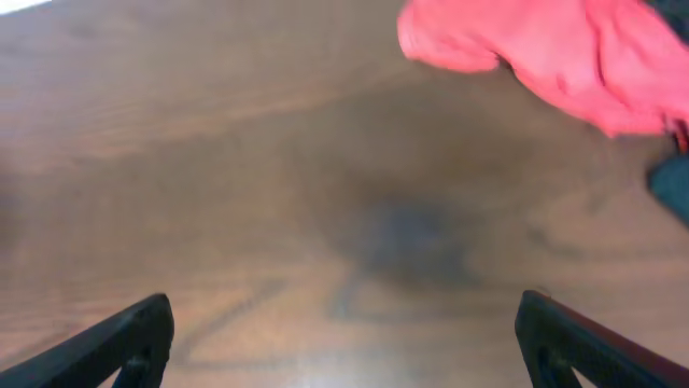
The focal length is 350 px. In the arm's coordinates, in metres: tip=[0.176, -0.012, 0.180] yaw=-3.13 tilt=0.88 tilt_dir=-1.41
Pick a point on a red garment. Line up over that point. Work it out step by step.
Red garment: pixel (594, 52)
Spot straight below the gripper: (385, 344)
Offset right in the picture: about 0.197 m
Offset up in the picture: about 0.235 m
Picture right, in the arm's axes = (cos(yaw), sin(yaw)) = (cos(-3.13), sin(-3.13)) = (-1.000, -0.012)
Picture up, in the arm's axes = (-sin(yaw), cos(yaw)) = (0.012, -1.000)
Move = offset right * picture right + offset up * picture up = 0.197 * (-1.000, -0.012) + 0.235 * (0.012, -1.000) = (-0.194, -0.237) m
Target = tip + move = (0.176, -0.012) + (-0.194, -0.237) = (-0.018, -0.249) m
Length of the move = sqrt((-0.194)^2 + (-0.237)^2) = 0.306 m
Lined up already (within 0.02 m)? 0.306 >= 0.02, so no
